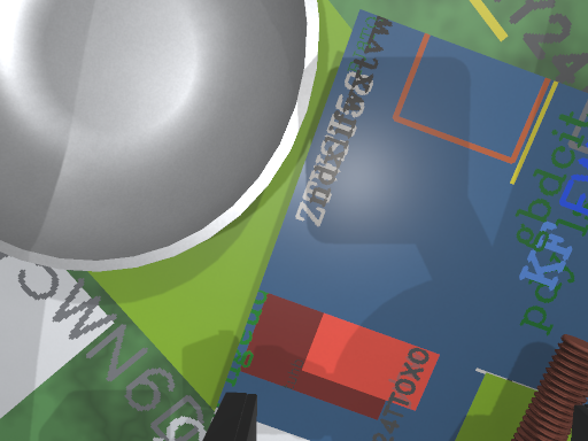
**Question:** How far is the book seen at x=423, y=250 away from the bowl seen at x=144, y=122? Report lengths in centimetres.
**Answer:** ~9.3 cm

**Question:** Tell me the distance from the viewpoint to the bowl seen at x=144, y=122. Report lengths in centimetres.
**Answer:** About 15.0 cm from the camera.

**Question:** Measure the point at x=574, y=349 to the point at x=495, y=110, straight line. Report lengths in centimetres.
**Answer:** It's about 6.7 cm.

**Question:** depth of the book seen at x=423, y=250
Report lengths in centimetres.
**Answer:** It's 14.2 cm away.

